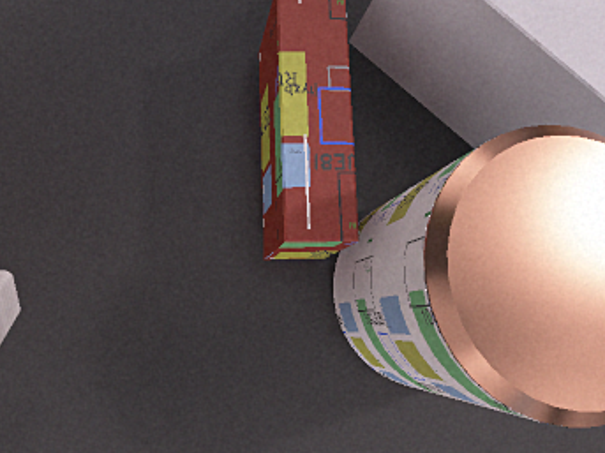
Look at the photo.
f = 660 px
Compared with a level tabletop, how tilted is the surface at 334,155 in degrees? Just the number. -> 0
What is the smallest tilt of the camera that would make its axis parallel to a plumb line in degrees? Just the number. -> 13
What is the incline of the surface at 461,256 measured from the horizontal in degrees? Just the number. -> 0
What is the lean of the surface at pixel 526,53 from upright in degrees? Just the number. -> 0
